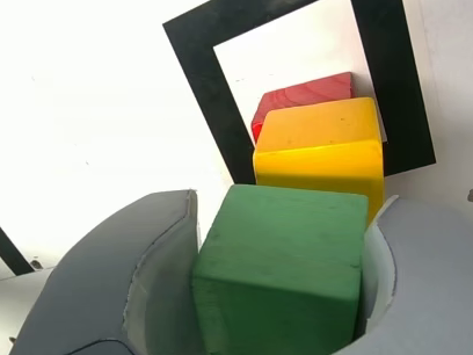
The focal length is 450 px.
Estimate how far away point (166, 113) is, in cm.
23.3
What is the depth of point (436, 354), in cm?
6.2
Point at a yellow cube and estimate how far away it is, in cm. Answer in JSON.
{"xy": [321, 146], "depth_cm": 14.0}
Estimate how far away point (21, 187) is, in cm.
28.6
